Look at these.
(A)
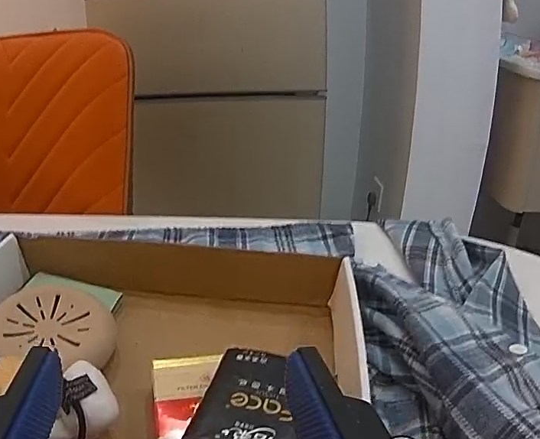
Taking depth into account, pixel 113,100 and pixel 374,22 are one hundred sixteen centimetres apart.
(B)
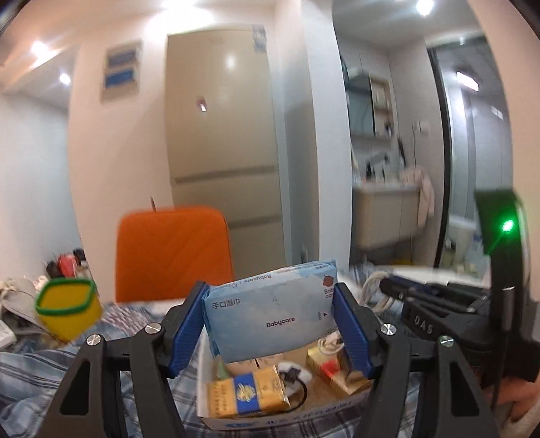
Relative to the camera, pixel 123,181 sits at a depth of one hundred twenty-six centimetres.
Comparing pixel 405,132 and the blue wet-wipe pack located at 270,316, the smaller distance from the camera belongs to the blue wet-wipe pack located at 270,316.
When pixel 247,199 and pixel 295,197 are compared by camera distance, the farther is pixel 295,197.
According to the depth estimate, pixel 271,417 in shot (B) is fifteen centimetres from the camera.
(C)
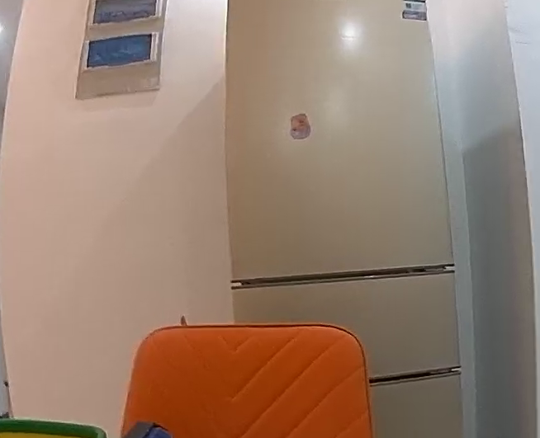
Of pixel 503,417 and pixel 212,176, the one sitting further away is pixel 212,176.
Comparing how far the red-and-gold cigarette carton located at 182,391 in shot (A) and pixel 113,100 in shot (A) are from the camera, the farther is pixel 113,100 in shot (A).
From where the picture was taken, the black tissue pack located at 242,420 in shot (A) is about eighteen centimetres away.
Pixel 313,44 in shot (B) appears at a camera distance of one hundred one centimetres.
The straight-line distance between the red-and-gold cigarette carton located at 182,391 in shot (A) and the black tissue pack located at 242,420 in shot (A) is five centimetres.
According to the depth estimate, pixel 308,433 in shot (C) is fifty-six centimetres from the camera.
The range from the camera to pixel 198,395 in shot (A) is twenty-two centimetres.
